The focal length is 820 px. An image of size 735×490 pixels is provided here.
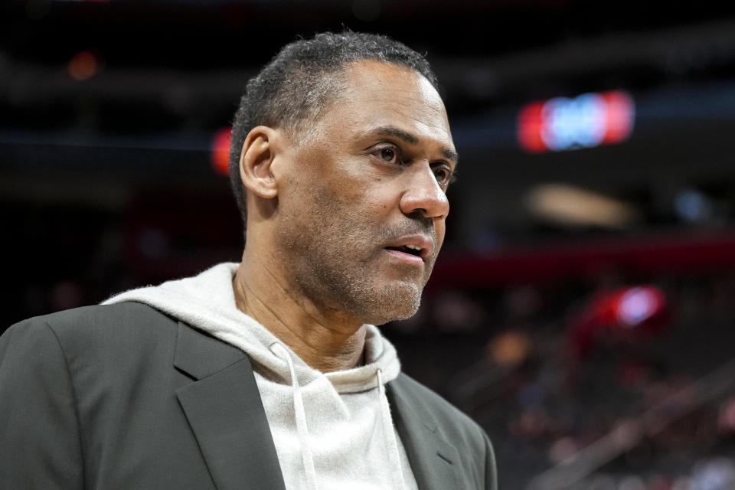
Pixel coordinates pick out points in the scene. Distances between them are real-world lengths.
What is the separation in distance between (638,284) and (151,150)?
9.44m

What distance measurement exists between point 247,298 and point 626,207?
15.9 meters

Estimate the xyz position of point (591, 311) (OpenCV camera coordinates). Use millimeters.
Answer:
(2928, 876, 10695)

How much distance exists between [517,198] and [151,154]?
297 inches

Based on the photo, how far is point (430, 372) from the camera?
1348 cm

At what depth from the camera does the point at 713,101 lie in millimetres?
13188

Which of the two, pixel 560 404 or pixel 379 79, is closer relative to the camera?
pixel 379 79

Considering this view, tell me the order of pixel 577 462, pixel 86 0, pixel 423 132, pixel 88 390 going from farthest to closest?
1. pixel 86 0
2. pixel 577 462
3. pixel 423 132
4. pixel 88 390

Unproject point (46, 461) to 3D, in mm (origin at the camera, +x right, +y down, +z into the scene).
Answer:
(-468, 315, 1192)

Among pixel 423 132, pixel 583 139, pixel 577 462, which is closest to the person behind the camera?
pixel 423 132

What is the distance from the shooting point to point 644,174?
15.9 metres

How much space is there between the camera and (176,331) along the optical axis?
4.71 feet

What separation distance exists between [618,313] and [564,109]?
553cm

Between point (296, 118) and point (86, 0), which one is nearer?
point (296, 118)

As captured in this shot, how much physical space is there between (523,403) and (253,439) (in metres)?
10.5

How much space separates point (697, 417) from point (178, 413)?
29.1ft

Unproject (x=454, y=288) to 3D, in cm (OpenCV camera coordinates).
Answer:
(161, 80, 1511)

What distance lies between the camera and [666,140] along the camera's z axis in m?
14.3

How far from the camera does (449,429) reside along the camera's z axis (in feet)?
5.85

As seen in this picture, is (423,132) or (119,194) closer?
(423,132)

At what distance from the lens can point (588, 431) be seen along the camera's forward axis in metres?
10.1

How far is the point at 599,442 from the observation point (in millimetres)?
9234

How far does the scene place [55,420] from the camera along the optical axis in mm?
1222
